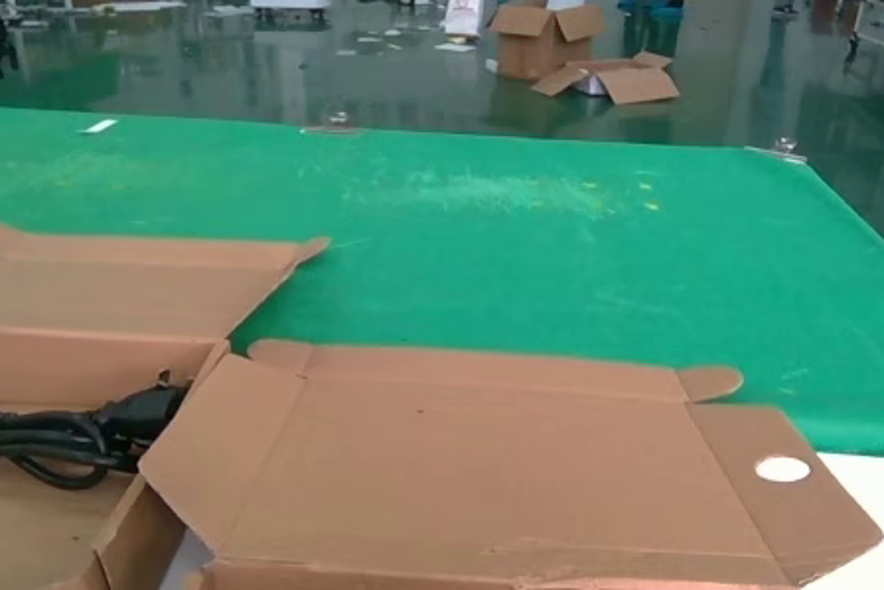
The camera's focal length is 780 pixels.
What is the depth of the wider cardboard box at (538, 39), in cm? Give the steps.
Actual size ≈ 53.1 cm
Opposite edges: (500, 45), (602, 31)
Size in pixels = √((602 - 500)² + (45 - 31)²) = 103 px
Distance from the camera = focal length × actual size / size in pixels = 780 × 53.1 / 103 = 402.1 cm
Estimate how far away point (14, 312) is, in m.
0.497
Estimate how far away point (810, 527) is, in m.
0.334
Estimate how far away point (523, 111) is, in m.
3.615
